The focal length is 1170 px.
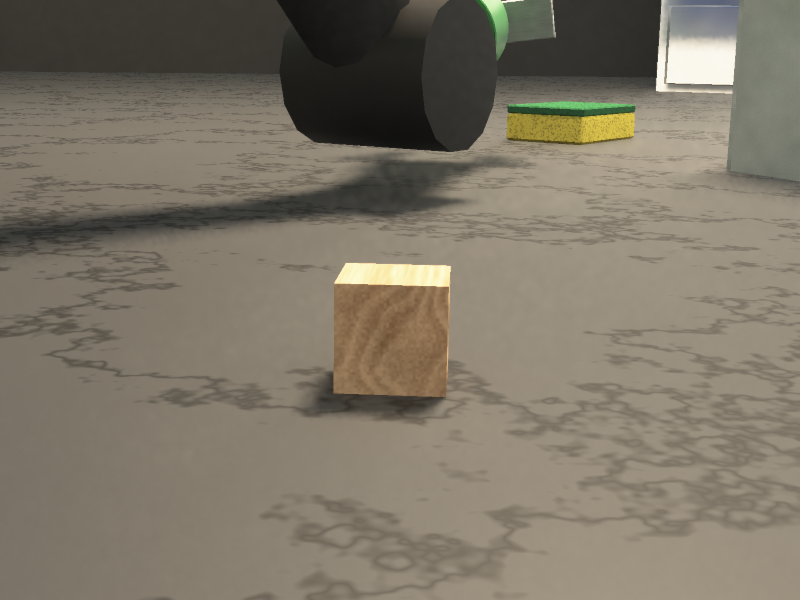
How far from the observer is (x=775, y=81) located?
2.081 feet

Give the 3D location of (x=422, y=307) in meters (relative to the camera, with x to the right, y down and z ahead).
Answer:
(0.004, 0.001, 0.222)

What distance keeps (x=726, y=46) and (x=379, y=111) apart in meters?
1.64

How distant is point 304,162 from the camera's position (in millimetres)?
676

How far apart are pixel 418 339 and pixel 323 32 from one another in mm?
283

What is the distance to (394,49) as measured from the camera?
0.47 meters

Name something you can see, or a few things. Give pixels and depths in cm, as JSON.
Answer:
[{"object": "sponge", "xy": [570, 122], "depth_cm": 83.6}]

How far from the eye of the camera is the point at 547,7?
67.0cm

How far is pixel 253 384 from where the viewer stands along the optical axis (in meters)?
0.23

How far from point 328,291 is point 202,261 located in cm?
5.9

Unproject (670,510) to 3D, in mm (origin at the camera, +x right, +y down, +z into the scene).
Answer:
(40, 31, 171)

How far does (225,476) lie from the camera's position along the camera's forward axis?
0.596 feet

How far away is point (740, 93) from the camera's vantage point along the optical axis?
25.96 inches

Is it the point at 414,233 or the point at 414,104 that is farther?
the point at 414,104

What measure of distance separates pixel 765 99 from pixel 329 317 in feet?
1.41

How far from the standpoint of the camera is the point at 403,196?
1.735ft

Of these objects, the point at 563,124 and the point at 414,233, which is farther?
the point at 563,124

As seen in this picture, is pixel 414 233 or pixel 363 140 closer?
pixel 414 233
